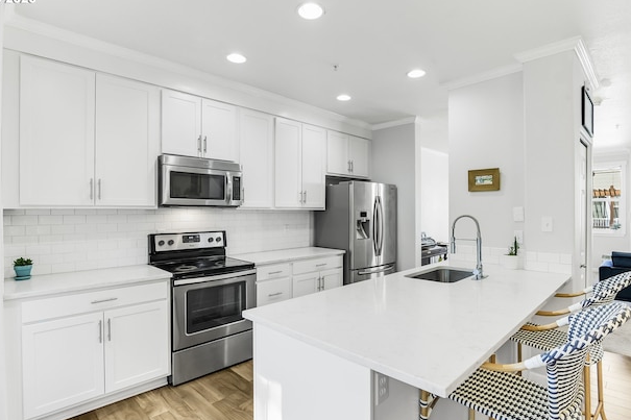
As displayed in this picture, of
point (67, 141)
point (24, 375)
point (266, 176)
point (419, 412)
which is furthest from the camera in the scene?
point (266, 176)

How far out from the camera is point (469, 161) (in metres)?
3.22

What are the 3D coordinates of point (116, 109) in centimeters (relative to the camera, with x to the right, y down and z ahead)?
(-151, -76, 271)

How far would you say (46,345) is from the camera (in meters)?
2.18

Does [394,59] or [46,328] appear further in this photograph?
[394,59]

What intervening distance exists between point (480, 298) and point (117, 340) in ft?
7.72

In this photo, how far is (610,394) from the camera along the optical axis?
8.31 ft

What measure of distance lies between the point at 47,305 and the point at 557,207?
11.5ft

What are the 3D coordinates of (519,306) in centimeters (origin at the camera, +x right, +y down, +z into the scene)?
(102, 48, 173)

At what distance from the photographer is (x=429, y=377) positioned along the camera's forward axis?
103 cm

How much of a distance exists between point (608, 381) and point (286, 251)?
307 cm

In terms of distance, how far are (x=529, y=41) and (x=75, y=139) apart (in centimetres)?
332

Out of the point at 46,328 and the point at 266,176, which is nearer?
the point at 46,328

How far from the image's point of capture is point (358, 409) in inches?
48.1

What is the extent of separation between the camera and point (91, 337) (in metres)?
2.33

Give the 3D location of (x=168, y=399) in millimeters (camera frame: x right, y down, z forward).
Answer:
(-1045, 1353, 2531)

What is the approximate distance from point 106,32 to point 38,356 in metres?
2.14

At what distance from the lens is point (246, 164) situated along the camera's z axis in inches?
140

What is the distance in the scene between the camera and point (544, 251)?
2657mm

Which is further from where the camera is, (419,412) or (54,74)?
(54,74)

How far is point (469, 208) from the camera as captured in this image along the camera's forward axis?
3216mm

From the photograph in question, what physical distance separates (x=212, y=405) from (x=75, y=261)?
1.51 meters

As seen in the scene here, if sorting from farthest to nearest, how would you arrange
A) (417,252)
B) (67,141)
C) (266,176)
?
(417,252), (266,176), (67,141)
